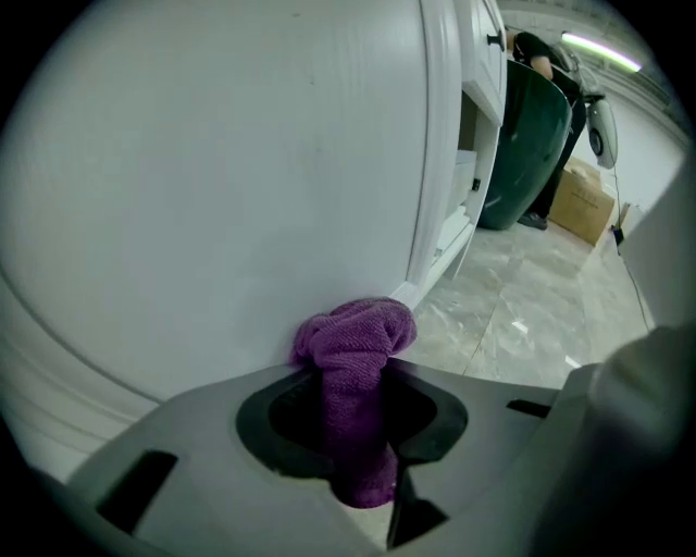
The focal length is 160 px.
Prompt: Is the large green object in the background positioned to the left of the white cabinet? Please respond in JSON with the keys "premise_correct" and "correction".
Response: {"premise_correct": false, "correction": "The large green object is to the right of the white cabinet, not to the left."}

Prompt: How far is the purple cloth at column 356, row 338 from where the picture was taken, in cm?
Response: The purple cloth at column 356, row 338 sits about 8.3cm away.

Prompt: Could you estimate how much farther the spot at column 337, row 294 is from the camera than the spot at column 218, row 196, in cm?
Response: Looks like 7.4cm.

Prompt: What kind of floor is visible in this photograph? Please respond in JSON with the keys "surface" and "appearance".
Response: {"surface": "tiled floor", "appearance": "glossy light grey with a marble-like pattern"}

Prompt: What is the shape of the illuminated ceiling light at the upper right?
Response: A long, narrow strip.

